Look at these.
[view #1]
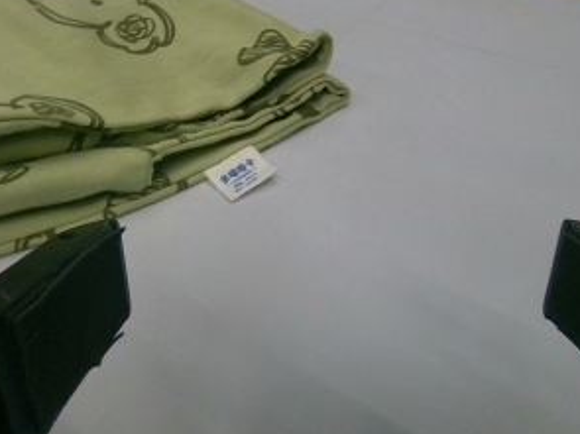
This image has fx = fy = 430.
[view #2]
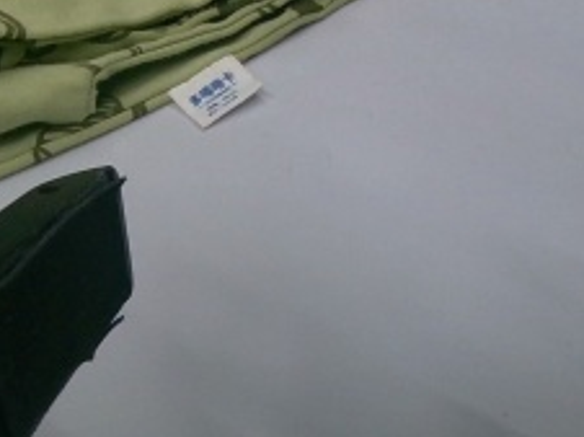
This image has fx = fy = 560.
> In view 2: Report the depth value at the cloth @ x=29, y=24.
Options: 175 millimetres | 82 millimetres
175 millimetres
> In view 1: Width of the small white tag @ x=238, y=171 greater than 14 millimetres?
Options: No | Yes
Yes
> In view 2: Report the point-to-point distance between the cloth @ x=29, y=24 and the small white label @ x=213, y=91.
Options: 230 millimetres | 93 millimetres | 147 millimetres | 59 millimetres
59 millimetres
